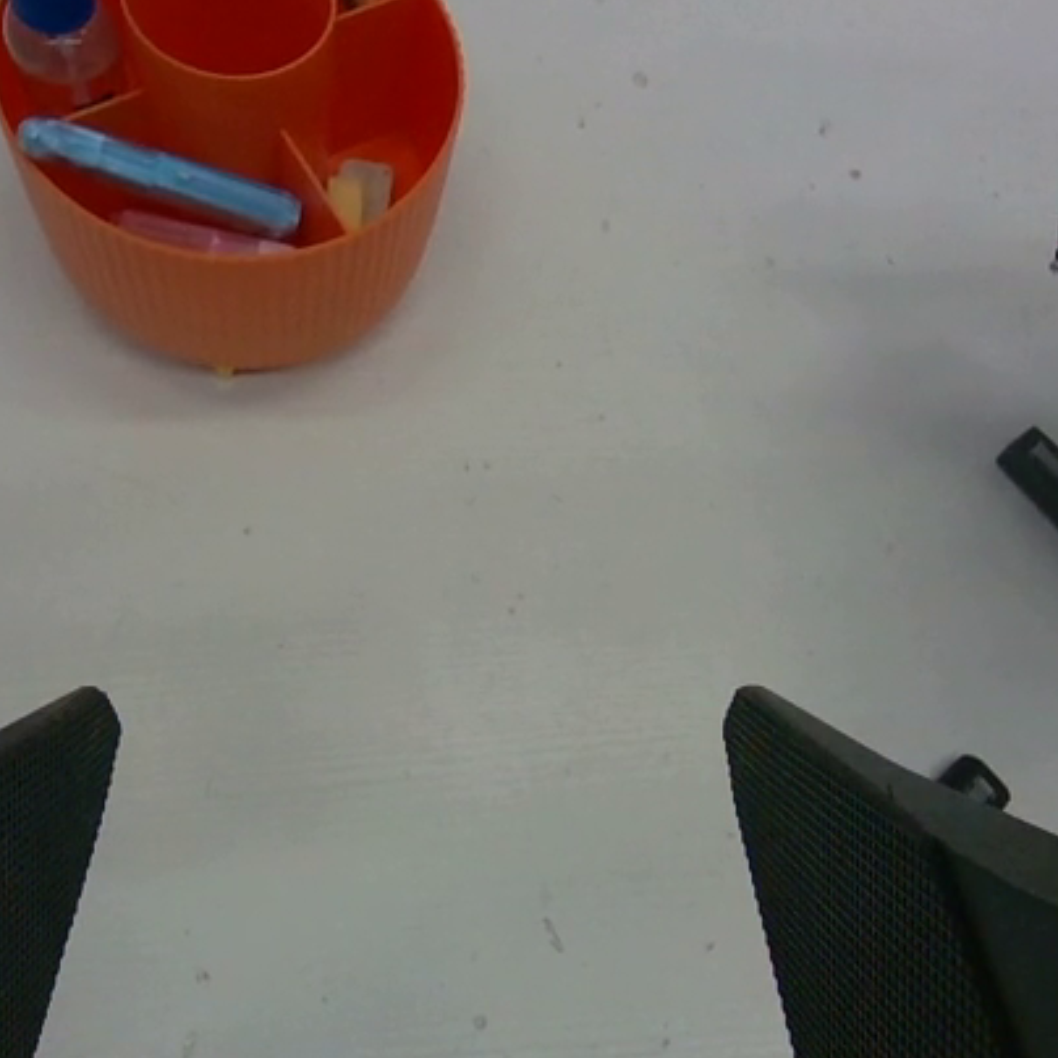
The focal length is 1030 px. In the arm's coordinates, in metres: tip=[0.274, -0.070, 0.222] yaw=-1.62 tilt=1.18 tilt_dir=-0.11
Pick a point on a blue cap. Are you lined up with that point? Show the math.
Blue cap: at (43, 6)
Going straight down, the gripper lands at: (341, 864)
Offset right in the picture ≈ -0.097 m
Offset up in the picture ≈ 0.217 m
Picture right, in the arm's axes = (cos(yaw), sin(yaw)) = (cos(-1.62), sin(-1.62)) = (-0.049, -0.999)
Picture up, in the arm's axes = (-sin(yaw), cos(yaw)) = (0.999, -0.049)
Move = offset right × picture right + offset up × picture up = -0.097 × (-0.049, -0.999) + 0.217 × (0.999, -0.049) = (0.222, 0.086) m
Goal = tip + move = (0.274, -0.070) + (0.222, 0.086) = (0.496, 0.016) m
Length of the move = √(0.222² + 0.086²) = 0.238 m
Lined up (within 0.02 m)? 0.238 ≥ 0.02, so no
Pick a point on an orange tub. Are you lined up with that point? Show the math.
Orange tub: at (271, 82)
Going straight down, the gripper lands at: (341, 864)
Offset right in the picture ≈ -0.034 m
Offset up in the picture ≈ 0.210 m
Picture right, in the arm's axes = (cos(yaw), sin(yaw)) = (cos(-1.62), sin(-1.62)) = (-0.049, -0.999)
Picture up, in the arm's axes = (-sin(yaw), cos(yaw)) = (0.999, -0.049)
Move = offset right × picture right + offset up × picture up = -0.034 × (-0.049, -0.999) + 0.210 × (0.999, -0.049) = (0.211, 0.024) m
Goal = tip + move = (0.274, -0.070) + (0.211, 0.024) = (0.485, -0.046) m
Length of the move = √(0.211² + 0.024²) = 0.212 m
Lined up (within 0.02 m)? 0.212 ≥ 0.02, so no
